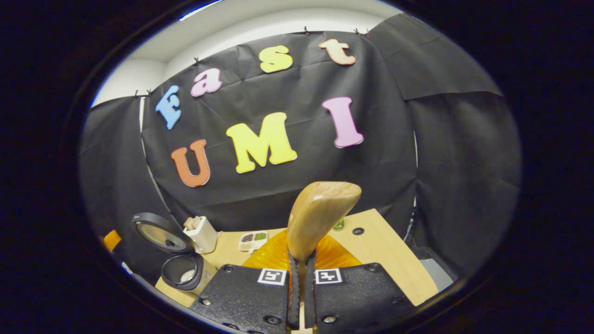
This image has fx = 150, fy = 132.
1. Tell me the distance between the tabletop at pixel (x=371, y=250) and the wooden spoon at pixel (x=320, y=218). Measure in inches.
~21.3 in.
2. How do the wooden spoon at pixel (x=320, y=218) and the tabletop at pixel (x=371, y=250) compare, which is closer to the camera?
The wooden spoon.
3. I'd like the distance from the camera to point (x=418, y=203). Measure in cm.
~75.9 cm.
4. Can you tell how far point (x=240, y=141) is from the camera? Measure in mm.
~781 mm.
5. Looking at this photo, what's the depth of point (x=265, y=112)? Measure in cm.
~75.5 cm.
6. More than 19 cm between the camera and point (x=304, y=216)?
No.
